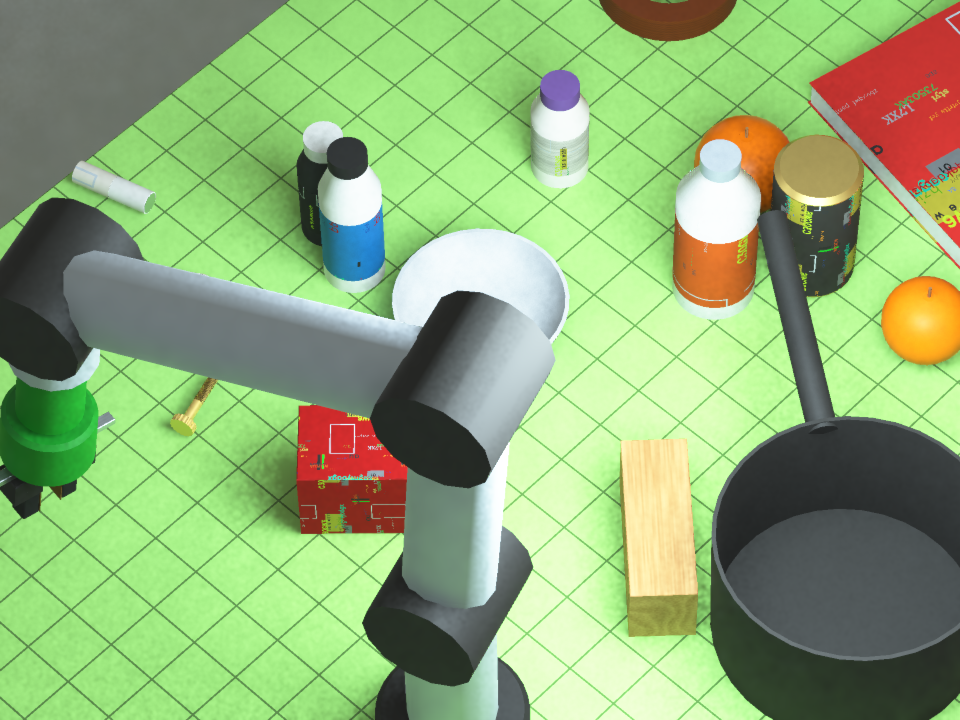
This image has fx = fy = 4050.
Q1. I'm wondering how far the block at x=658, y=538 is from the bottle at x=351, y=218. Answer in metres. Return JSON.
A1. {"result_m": 0.34}

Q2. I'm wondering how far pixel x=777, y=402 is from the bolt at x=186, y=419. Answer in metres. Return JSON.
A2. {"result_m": 0.44}

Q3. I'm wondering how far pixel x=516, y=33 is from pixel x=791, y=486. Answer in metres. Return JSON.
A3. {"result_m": 0.50}

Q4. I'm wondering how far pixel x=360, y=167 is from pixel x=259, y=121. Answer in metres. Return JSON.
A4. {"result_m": 0.22}

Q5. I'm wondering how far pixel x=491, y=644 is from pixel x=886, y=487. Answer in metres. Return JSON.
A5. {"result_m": 0.36}

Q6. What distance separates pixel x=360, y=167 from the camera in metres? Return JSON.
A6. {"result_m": 2.96}

